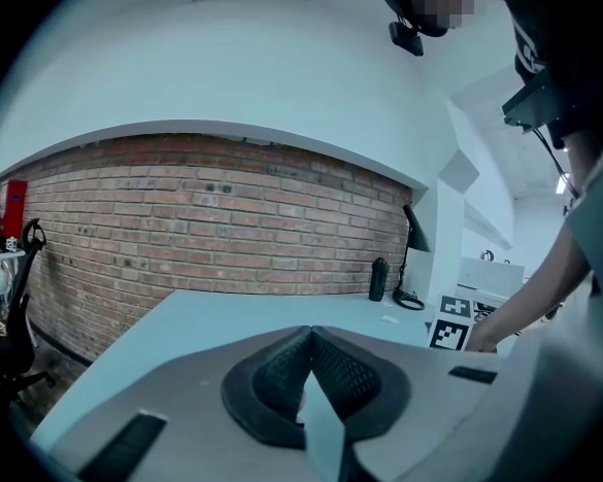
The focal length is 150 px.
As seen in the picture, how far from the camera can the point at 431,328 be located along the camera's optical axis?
0.182 metres

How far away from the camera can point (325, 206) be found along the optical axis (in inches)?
28.73

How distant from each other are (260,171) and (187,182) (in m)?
0.320

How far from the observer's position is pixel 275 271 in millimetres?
681

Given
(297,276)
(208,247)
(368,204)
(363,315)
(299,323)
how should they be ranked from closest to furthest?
(299,323), (363,315), (208,247), (297,276), (368,204)

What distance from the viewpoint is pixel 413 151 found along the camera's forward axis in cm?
71.5

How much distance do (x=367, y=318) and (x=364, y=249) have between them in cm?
39.1

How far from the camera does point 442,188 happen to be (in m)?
0.719

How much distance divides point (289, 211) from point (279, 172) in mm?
182

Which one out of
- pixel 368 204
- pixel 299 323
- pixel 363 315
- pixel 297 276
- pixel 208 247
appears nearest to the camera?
pixel 299 323

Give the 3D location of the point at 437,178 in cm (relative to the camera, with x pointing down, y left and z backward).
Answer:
(-37.8, -79.5, -70.2)

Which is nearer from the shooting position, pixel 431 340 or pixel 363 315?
pixel 431 340

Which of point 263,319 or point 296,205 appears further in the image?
point 296,205

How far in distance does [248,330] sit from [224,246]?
0.366 m

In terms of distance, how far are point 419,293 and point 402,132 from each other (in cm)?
95.1

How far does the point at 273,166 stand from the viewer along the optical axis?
0.656 metres

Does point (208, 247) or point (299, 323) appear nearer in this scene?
point (299, 323)

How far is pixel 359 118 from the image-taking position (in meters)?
0.607

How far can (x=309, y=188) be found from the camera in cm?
70.6

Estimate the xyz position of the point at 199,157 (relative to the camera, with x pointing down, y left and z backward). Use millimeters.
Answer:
(-365, 442, -566)

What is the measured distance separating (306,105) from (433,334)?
2.718 feet

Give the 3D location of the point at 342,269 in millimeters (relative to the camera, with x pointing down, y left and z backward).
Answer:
(145, -211, -771)

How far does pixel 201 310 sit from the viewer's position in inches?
17.62
